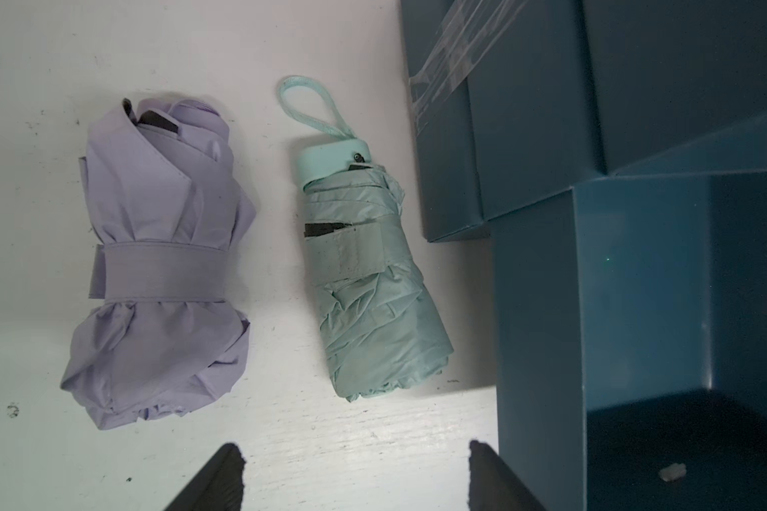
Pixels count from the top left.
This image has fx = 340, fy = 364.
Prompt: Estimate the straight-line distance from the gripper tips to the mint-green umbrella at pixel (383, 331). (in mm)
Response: 114

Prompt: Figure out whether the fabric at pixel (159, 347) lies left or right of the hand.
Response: left

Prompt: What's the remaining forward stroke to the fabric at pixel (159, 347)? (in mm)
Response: 76

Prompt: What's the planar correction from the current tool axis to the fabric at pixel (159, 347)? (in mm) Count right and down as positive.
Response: -104, 23

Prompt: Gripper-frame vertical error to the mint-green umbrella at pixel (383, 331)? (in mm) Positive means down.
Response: 37

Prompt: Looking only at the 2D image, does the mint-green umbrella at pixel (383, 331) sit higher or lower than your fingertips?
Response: higher

